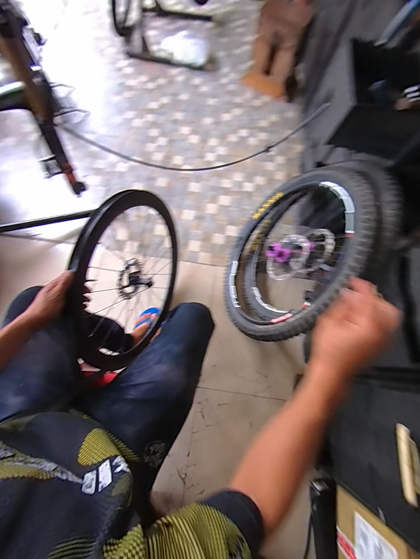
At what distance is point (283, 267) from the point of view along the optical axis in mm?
925

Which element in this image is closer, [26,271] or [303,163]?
[26,271]

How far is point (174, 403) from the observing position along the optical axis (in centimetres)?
49.4

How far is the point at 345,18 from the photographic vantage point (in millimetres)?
1132

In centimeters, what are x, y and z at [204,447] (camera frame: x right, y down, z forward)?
(-2.3, 69.2, 91.9)

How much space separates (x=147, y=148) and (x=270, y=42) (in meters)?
1.005

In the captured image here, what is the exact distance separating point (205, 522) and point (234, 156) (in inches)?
64.96

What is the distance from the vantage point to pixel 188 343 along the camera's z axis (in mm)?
546

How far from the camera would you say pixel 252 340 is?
3.437ft

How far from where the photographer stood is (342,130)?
0.649 meters

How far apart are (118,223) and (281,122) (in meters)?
1.285

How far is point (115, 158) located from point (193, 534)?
155.3 cm

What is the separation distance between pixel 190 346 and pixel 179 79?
195.2 cm

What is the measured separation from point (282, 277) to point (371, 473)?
0.618 meters

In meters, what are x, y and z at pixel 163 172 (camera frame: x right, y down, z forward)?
(-0.278, -0.640, 1.337)

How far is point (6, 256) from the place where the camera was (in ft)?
3.885

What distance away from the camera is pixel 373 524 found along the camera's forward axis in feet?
1.961

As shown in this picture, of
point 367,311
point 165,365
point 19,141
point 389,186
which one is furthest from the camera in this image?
point 19,141

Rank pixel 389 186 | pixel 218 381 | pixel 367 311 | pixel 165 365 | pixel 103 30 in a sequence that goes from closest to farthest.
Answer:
pixel 367 311 < pixel 165 365 < pixel 389 186 < pixel 218 381 < pixel 103 30

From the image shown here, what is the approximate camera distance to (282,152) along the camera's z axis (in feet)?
4.910

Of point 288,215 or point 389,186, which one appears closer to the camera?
point 389,186

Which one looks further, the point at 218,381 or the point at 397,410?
the point at 218,381

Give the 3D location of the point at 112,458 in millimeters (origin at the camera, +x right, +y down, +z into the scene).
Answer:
(-127, 233, 291)
